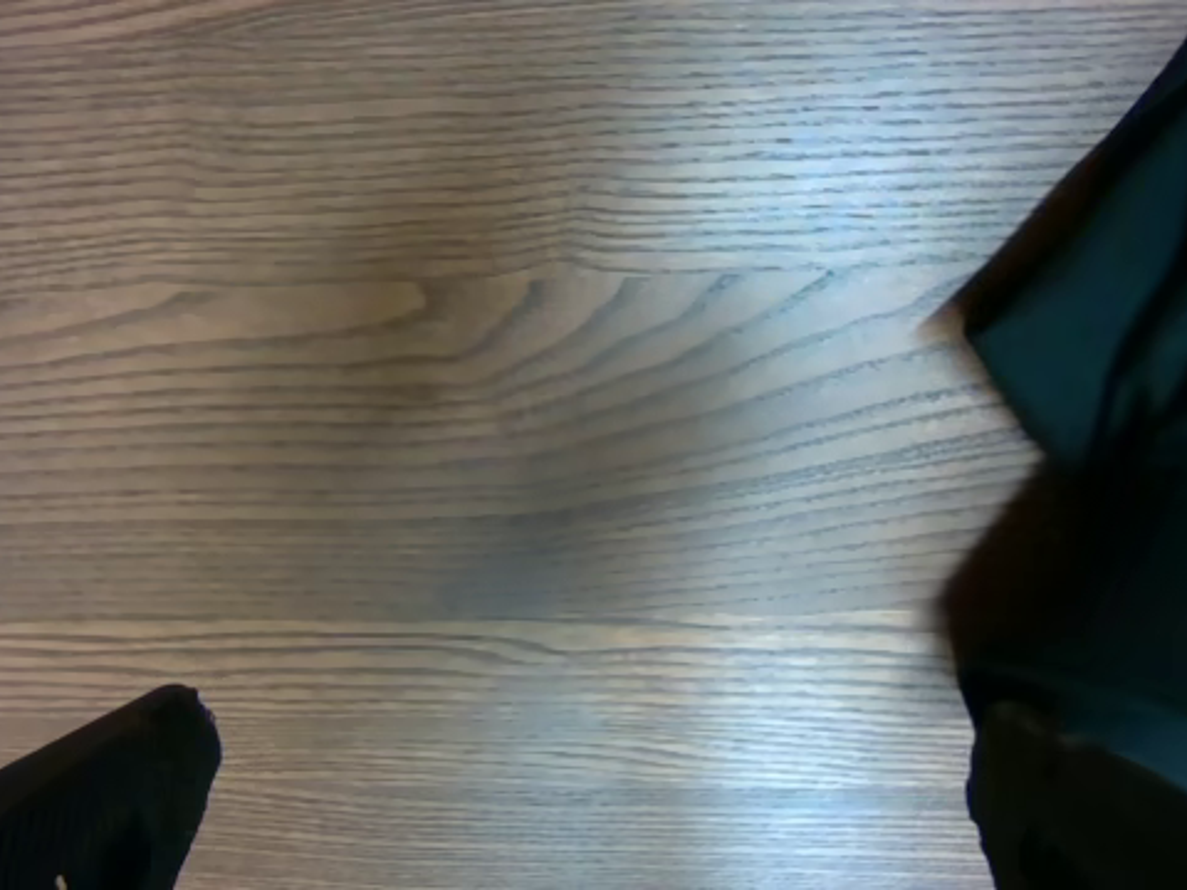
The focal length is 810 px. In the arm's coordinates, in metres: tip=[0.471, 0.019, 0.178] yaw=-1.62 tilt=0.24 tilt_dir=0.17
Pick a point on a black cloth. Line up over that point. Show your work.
Black cloth: pixel (1175, 300)
Spot straight below the gripper: (619, 425)
Offset right in the picture ≈ 0.170 m
Offset up in the picture ≈ 0.044 m
Picture right, in the arm's axes = (cos(yaw), sin(yaw)) = (cos(-1.62), sin(-1.62)) = (-0.049, -0.999)
Picture up, in the arm's axes = (-sin(yaw), cos(yaw)) = (0.999, -0.049)
Move = offset right × picture right + offset up × picture up = 0.170 × (-0.049, -0.999) + 0.044 × (0.999, -0.049) = (0.036, -0.172) m
New position = tip + move = (0.471, 0.019) + (0.036, -0.172) = (0.507, -0.153) m
Length of the move = √(0.036² + (-0.172)²) = 0.176 m
Lined up before moving (within 0.02 m)? 0.176 ≥ 0.02, so no
